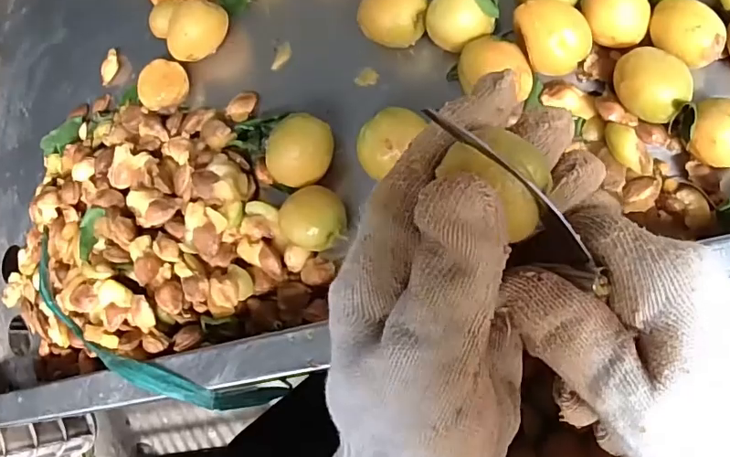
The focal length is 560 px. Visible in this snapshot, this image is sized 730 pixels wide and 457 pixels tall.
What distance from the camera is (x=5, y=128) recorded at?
541mm

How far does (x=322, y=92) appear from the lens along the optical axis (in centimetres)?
43.3

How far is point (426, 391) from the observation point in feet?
0.529

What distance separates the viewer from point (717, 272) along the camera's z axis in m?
0.165

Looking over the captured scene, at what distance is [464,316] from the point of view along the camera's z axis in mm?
163

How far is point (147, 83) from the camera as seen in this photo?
43.5cm

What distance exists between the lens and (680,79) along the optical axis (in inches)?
11.74

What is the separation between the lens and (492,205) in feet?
0.521
